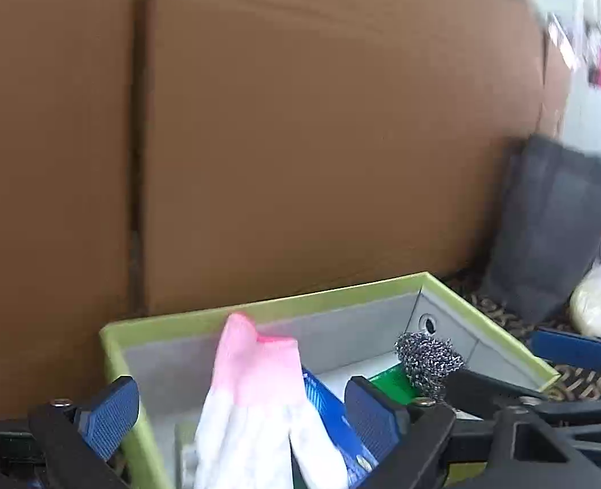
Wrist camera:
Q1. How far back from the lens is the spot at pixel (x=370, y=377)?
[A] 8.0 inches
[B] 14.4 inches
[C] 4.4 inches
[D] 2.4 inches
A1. [B]

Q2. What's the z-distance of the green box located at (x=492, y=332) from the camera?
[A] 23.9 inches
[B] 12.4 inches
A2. [B]

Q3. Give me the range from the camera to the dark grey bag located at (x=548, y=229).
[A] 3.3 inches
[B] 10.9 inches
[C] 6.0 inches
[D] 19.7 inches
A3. [D]

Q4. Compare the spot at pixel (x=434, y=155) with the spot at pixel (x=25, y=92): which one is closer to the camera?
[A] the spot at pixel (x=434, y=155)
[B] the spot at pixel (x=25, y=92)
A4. [B]

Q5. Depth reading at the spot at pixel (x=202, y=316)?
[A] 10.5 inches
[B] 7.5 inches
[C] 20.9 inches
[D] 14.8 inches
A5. [A]

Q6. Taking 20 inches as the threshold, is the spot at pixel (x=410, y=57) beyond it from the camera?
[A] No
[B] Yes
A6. [A]

